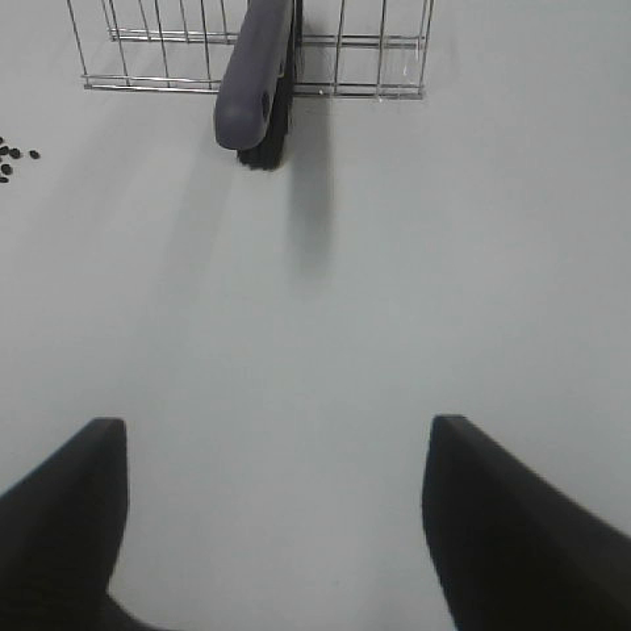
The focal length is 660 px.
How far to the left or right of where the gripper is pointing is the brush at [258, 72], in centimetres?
The lateral offset of the brush at [258, 72] from the gripper fingertips is 0.3 centimeters to the left.
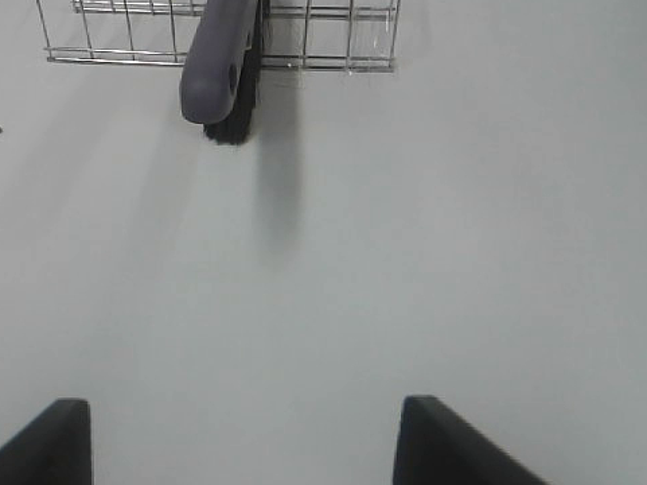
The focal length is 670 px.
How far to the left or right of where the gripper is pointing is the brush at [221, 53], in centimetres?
The lateral offset of the brush at [221, 53] from the gripper fingertips is 0.5 centimeters to the left.
